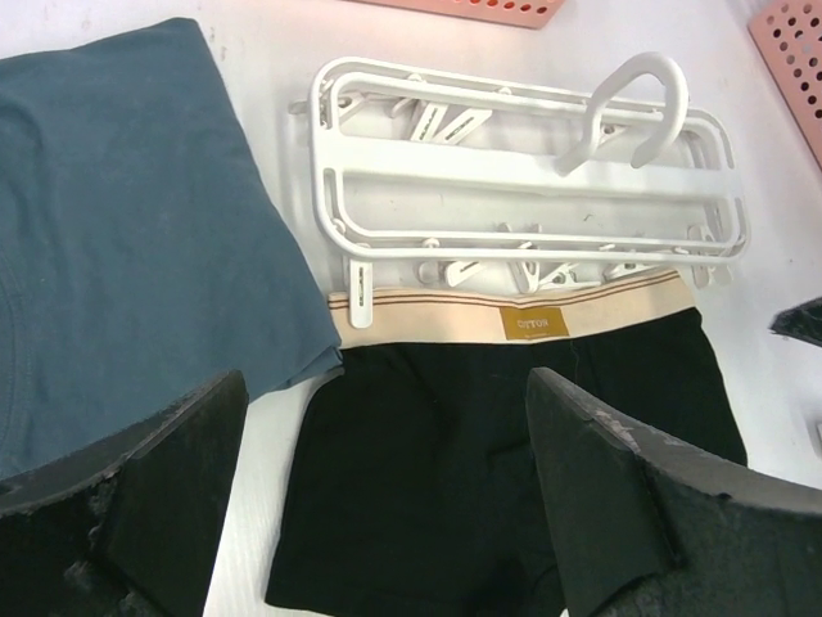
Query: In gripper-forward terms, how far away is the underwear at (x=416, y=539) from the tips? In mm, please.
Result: 24 mm
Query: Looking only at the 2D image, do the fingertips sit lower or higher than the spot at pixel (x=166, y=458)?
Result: higher
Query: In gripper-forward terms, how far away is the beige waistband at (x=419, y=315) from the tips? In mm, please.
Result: 144 mm
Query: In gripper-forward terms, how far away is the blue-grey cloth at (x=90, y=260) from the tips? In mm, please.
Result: 130 mm
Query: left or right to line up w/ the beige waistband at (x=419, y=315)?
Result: right
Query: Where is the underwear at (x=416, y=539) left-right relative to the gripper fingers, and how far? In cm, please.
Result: right: 1.7 cm
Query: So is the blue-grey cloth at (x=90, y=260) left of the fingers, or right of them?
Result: left
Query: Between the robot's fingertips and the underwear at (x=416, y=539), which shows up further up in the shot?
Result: the robot's fingertips
